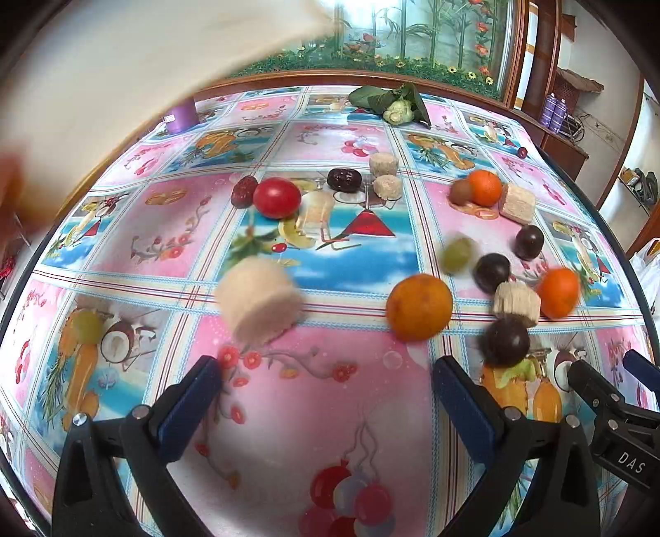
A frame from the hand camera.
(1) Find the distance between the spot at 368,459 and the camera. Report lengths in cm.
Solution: roughly 8.7 cm
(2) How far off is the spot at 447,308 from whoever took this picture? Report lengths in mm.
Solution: roughly 108 mm
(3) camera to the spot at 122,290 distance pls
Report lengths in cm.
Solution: roughly 13.7 cm
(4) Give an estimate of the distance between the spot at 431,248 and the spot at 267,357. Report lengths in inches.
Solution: roughly 4.8 in
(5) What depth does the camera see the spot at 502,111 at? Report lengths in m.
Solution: roughly 0.821 m
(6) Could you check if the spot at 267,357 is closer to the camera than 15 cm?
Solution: yes
